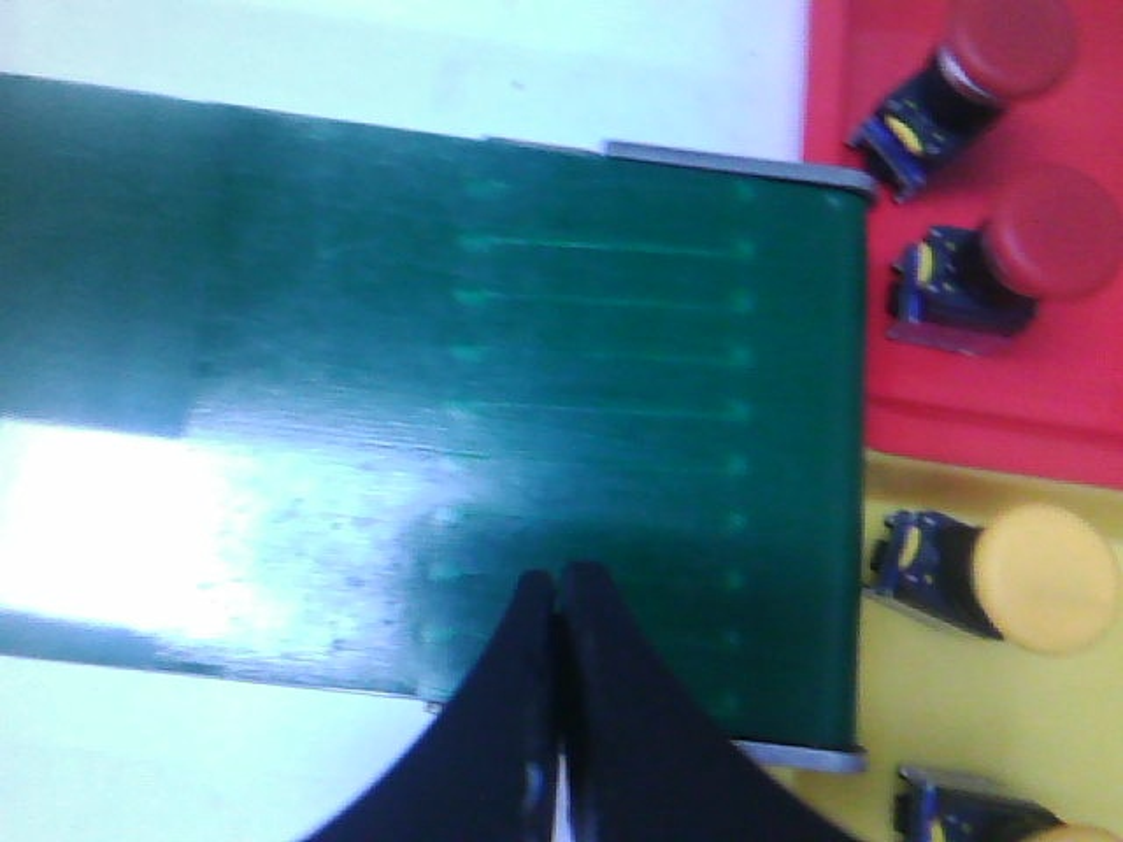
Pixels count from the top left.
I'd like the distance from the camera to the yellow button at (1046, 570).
About 224 mm.

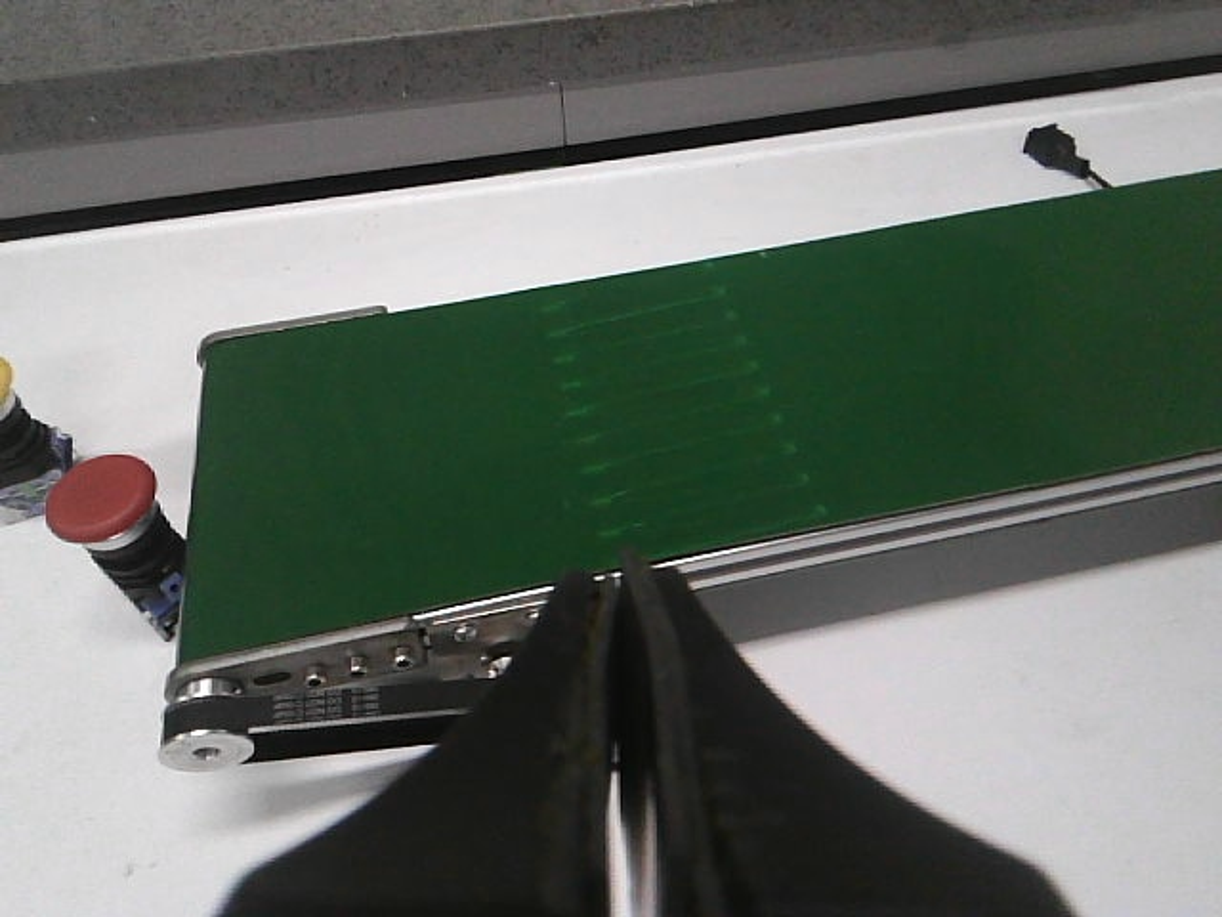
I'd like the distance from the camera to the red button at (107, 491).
About 343 mm.

